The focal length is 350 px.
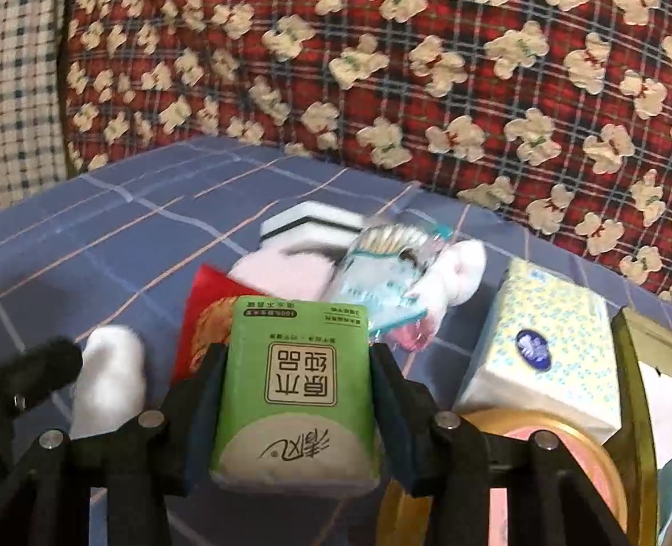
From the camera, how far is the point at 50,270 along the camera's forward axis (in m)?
0.213

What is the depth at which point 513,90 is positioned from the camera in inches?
13.41

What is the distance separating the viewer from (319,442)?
9.2cm

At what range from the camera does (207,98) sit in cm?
54.6

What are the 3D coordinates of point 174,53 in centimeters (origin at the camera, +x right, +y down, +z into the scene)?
(-29.7, -42.0, 51.9)

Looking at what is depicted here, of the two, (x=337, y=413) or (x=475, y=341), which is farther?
(x=475, y=341)

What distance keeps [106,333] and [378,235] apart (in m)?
0.165

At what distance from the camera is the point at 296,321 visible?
119 millimetres

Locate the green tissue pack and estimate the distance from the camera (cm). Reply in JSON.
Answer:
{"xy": [295, 398], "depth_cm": 9.9}

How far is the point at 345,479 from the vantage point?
0.285ft

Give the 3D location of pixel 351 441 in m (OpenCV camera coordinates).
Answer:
(0.006, 0.049, 0.094)

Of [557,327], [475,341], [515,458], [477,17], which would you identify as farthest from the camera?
[477,17]

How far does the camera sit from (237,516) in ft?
0.392

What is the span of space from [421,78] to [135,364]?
1.382 feet

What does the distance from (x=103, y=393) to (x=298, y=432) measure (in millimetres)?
99

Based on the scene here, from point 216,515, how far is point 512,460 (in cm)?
11.9

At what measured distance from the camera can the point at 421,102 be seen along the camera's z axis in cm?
39.5

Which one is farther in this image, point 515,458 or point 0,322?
point 0,322
